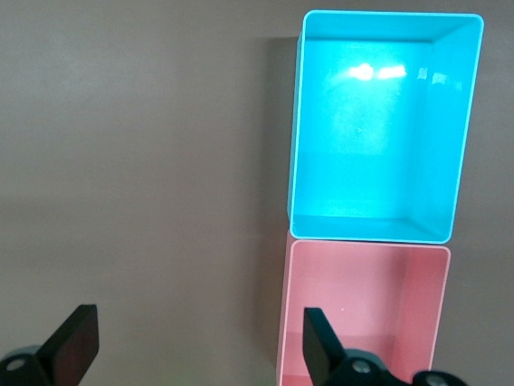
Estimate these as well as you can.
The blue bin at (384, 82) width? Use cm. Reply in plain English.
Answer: About 24.5 centimeters.
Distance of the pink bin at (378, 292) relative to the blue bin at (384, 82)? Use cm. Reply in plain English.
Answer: It's about 37.1 centimeters.
